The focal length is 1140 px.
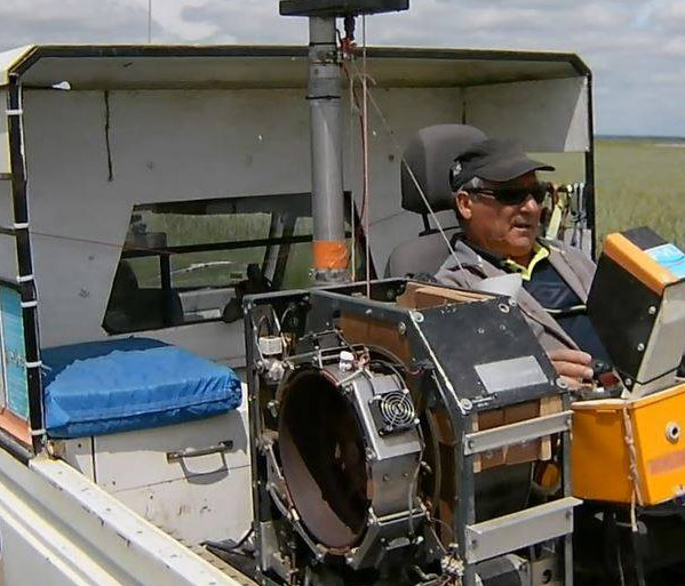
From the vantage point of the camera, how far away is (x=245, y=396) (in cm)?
406

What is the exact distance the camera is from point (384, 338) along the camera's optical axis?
2682 millimetres

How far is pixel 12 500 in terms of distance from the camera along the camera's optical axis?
11.4ft

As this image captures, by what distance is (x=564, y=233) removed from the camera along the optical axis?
16.1 feet

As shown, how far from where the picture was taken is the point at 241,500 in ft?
13.4

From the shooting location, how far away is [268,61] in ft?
14.3

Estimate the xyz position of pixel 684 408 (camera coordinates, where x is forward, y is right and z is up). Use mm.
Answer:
(2630, 800, -270)

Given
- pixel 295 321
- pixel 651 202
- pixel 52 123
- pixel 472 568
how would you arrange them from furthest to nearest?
pixel 651 202 > pixel 52 123 > pixel 295 321 > pixel 472 568

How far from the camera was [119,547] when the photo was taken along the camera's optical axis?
2.70 metres

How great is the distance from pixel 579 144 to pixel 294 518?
2670 mm

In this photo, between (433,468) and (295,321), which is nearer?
(433,468)

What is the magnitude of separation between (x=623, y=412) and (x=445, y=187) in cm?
145

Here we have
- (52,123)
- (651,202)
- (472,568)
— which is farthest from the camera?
(651,202)

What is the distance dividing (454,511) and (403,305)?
33.4 inches

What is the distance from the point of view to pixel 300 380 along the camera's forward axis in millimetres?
2870

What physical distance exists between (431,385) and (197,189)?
2.92m

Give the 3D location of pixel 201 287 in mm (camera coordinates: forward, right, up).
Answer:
(5253, -644, 26)

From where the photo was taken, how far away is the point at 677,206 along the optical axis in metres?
15.7

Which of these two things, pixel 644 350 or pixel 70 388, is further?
pixel 70 388

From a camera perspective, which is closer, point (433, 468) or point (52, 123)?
point (433, 468)

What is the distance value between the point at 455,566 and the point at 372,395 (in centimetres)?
41

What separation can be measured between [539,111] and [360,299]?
8.75 ft

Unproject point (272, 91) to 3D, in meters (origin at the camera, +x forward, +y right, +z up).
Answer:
(5.39, -0.33, 0.95)
